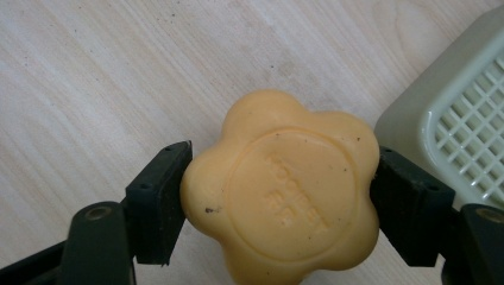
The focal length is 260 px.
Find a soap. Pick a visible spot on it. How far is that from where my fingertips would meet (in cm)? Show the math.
Where the fingertips would meet: pixel (271, 162), depth ≈ 11.2 cm
Soap: pixel (282, 191), depth ≈ 7.2 cm
Forward = object depth - fingertip depth = 7.2 - 11.2 = -4.0 cm
Right of the fingertips ≈ 0.0 cm
Down from the fingertips ≈ 0.5 cm
Total distance = sqrt(forward^2 + right^2 + down^2) = sqrt((-4.0)^2 + 0.0^2 + 0.5^2) = 4.0 cm
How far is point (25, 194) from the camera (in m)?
0.123
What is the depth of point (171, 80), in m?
0.133
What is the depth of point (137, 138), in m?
0.130
